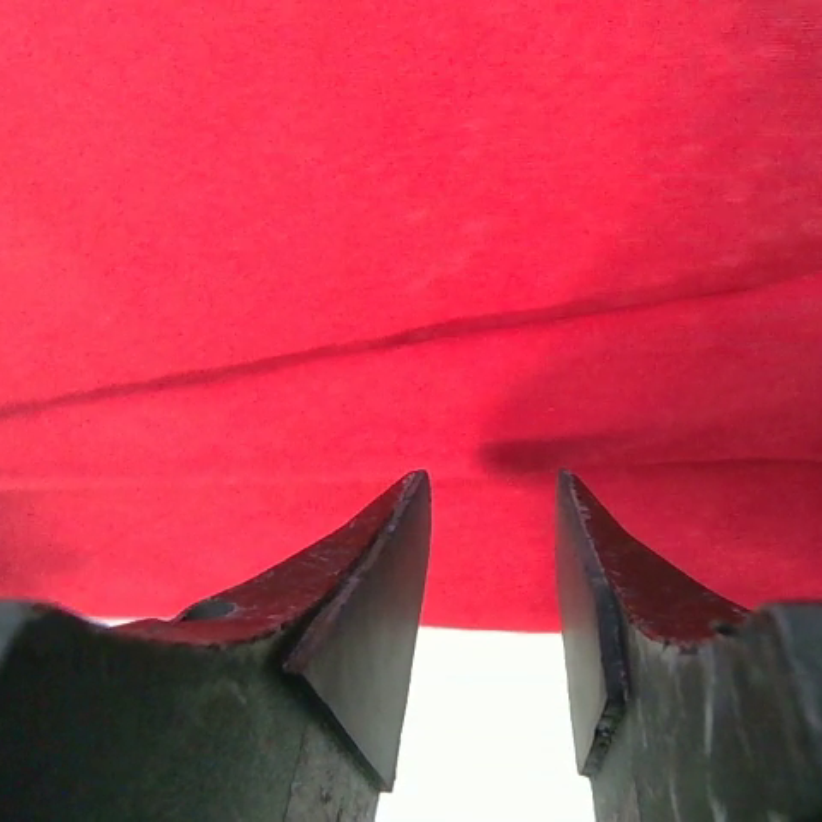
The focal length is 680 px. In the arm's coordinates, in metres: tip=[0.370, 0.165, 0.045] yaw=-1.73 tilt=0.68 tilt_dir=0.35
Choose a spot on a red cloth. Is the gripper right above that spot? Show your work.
Red cloth: pixel (708, 257)
Where the gripper would land: (535, 448)
Offset right in the image ≈ 0.040 m
Offset up in the image ≈ 0.050 m
Image right, in the arm's axes = (cos(yaw), sin(yaw)) = (cos(-1.73), sin(-1.73)) = (-0.159, -0.987)
Image up, in the arm's axes = (-sin(yaw), cos(yaw)) = (0.987, -0.159)
Move = offset right × image right + offset up × image up = 0.040 × (-0.159, -0.987) + 0.050 × (0.987, -0.159) = (0.043, -0.047) m
New position = tip + move = (0.370, 0.165) + (0.043, -0.047) = (0.413, 0.118) m
Length of the move = √(0.043² + (-0.047)²) = 0.064 m
Lined up (within 0.02 m)? 0.064 ≥ 0.02, so no
